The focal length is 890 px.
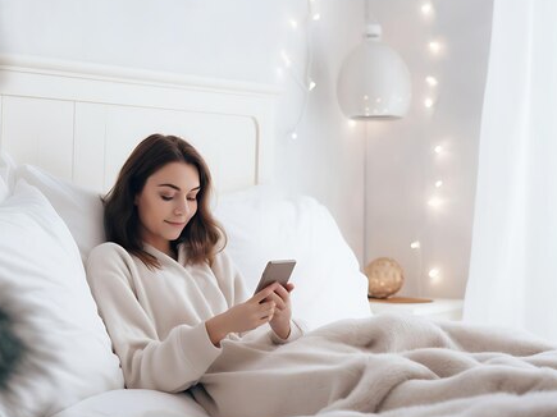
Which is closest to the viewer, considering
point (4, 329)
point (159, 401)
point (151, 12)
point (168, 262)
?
point (4, 329)

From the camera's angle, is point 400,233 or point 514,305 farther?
point 400,233

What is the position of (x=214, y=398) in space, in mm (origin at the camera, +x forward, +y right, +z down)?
(1720, -123, 367)

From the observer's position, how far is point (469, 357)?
1.53m

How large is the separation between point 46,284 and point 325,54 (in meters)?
1.84

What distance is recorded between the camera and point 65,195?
6.55 feet

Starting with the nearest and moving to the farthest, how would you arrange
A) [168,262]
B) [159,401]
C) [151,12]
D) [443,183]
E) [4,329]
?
[4,329], [159,401], [168,262], [151,12], [443,183]

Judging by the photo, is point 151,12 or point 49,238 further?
point 151,12

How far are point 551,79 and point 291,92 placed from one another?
0.87 metres

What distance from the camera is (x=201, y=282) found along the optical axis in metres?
2.05

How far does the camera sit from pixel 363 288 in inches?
99.8

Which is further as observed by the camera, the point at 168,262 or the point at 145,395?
the point at 168,262

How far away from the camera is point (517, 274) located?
2.78 m

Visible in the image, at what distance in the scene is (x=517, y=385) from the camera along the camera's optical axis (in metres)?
1.34

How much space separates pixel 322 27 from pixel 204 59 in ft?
2.09

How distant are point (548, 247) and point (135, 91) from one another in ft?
4.34

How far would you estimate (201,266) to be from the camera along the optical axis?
2.08m

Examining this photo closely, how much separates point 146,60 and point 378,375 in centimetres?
144

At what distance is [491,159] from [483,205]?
15cm

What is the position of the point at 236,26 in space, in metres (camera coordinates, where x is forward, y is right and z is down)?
(2.85, -0.14, -0.58)

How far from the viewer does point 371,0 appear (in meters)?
3.40

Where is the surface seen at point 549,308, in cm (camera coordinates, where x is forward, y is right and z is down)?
(267, 82, 30)

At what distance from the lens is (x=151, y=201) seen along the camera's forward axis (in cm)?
203
